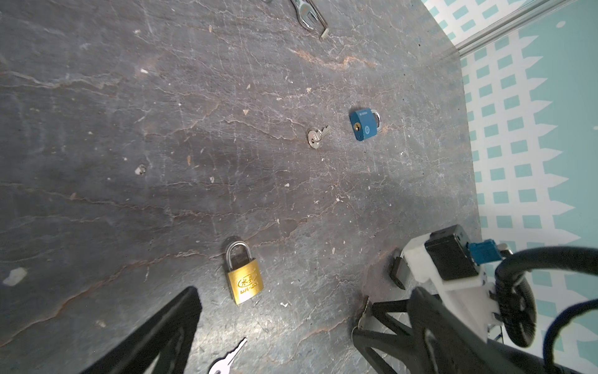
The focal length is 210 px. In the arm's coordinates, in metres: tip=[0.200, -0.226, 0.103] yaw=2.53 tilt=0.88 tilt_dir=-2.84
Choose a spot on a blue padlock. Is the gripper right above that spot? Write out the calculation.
Blue padlock: at (366, 122)
Where the gripper would land: (234, 269)
Error right in the picture ~ 0.167 m
Error up in the picture ~ 0.156 m
Picture right, in the arm's axes = (cos(yaw), sin(yaw)) = (cos(2.53), sin(2.53)) = (-0.819, 0.574)
Picture up, in the arm's axes = (-sin(yaw), cos(yaw)) = (-0.574, -0.819)
Move = error right * picture right + error up * picture up = 0.167 * (-0.819, 0.574) + 0.156 * (-0.574, -0.819) = (-0.226, -0.032) m
New position = tip + move = (0.200, -0.226) + (-0.226, -0.032) = (-0.026, -0.258) m
Length of the move = sqrt((-0.226)**2 + (-0.032)**2) = 0.228 m
Lined up (within 0.02 m)? 0.228 >= 0.02, so no
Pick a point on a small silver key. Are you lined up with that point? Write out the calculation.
Small silver key: at (316, 134)
Where the gripper would land: (234, 269)
Error right in the picture ~ 0.090 m
Error up in the picture ~ 0.127 m
Picture right, in the arm's axes = (cos(yaw), sin(yaw)) = (cos(2.53), sin(2.53)) = (-0.819, 0.574)
Picture up, in the arm's axes = (-sin(yaw), cos(yaw)) = (-0.574, -0.819)
Move = error right * picture right + error up * picture up = 0.090 * (-0.819, 0.574) + 0.127 * (-0.574, -0.819) = (-0.147, -0.052) m
New position = tip + move = (0.200, -0.226) + (-0.147, -0.052) = (0.053, -0.278) m
Length of the move = sqrt((-0.147)**2 + (-0.052)**2) = 0.156 m
Lined up (within 0.02 m)? 0.156 >= 0.02, so no
